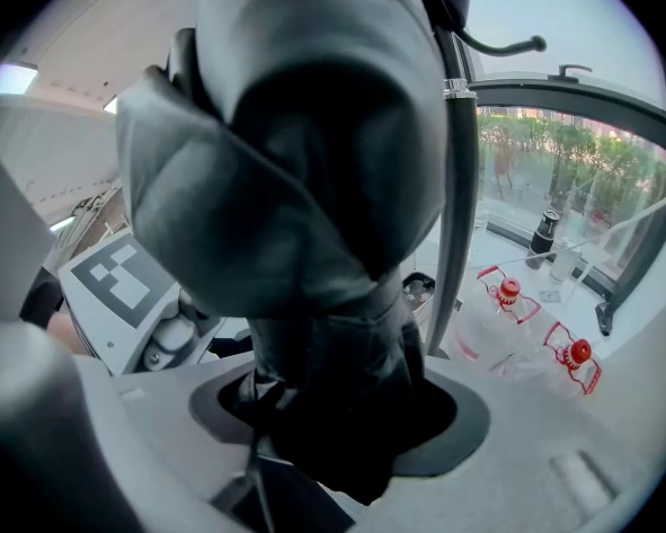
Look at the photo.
Could you tell me how far apart the spot at [360, 283] and the spot at [355, 321] really are?
0.6 inches
Need depth of the pole at pixel [459, 210] from the camera.
7.2 inches
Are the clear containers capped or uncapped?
Capped
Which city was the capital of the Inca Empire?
Cusco
Can you estimate how far the spot at [460, 310] is from the pole at pixel [459, 210]?
22.0 inches
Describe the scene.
A large, dark, wrinkled covering fills the middle of a fisheye view, above a pale surface. On the right, clear containers with red tops and handles and a dark bottle are near a window with greenery outside. On the left is a pale device with a grey and white checkered marker, and ceiling lights are visible above.
Is the spot at [360, 305] less than 4 inches out from the lens? Return a boolean.
true
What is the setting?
It is a bright indoor room beside a window.
